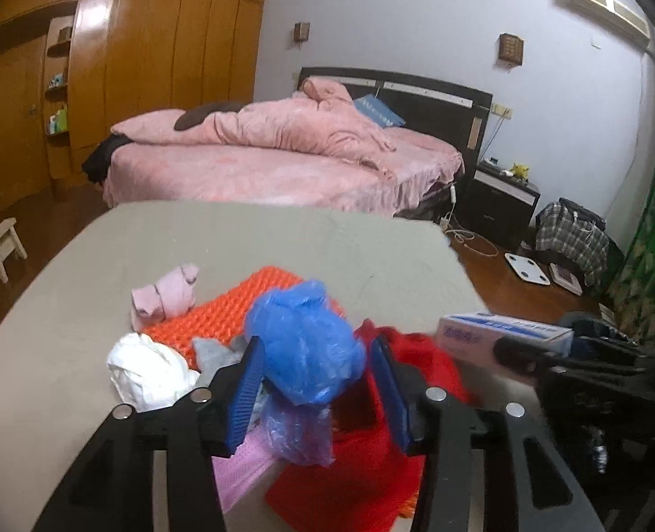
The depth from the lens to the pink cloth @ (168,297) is 188 mm.
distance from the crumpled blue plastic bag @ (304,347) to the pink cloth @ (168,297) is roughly 130 mm
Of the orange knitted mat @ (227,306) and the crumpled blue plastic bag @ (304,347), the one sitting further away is the orange knitted mat.
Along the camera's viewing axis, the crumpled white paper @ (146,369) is 114 mm out.
